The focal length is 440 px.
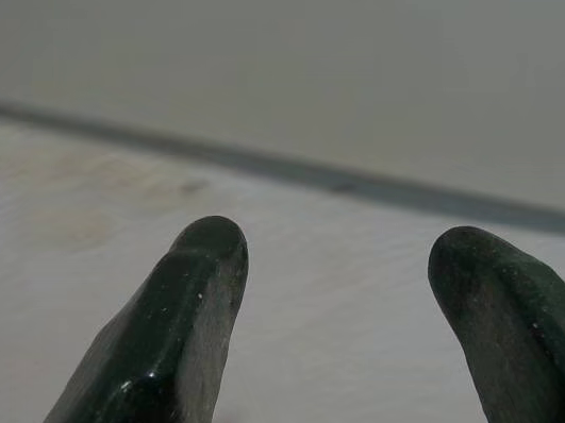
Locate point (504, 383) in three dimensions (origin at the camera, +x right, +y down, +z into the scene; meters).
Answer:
(0.036, 0.028, 0.068)

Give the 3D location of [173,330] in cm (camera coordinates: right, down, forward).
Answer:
(-1.5, 1.7, 6.2)

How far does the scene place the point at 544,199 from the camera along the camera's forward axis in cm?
15.1

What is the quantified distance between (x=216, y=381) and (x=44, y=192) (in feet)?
0.41

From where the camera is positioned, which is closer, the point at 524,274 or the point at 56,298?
the point at 524,274

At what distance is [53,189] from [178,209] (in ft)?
0.15

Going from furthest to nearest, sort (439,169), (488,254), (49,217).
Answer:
1. (49,217)
2. (439,169)
3. (488,254)

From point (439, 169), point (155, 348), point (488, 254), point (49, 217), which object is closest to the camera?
point (155, 348)

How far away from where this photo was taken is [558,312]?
61 mm

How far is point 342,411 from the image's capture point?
0.21 metres

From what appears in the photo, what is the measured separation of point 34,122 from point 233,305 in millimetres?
114

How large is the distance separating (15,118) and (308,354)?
148 millimetres

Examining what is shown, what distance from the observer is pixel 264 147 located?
0.15m

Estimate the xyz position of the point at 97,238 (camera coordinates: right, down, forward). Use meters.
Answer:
(-0.074, 0.011, 0.177)

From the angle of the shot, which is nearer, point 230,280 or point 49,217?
point 230,280

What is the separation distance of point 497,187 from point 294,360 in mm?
114

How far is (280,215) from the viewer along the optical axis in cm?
16.6

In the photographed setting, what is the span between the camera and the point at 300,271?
176mm

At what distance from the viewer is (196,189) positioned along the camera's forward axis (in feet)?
0.54

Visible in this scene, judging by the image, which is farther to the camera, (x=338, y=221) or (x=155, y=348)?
(x=338, y=221)

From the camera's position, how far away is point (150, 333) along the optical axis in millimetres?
61

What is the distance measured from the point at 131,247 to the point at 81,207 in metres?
0.02

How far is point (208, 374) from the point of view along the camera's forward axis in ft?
0.24
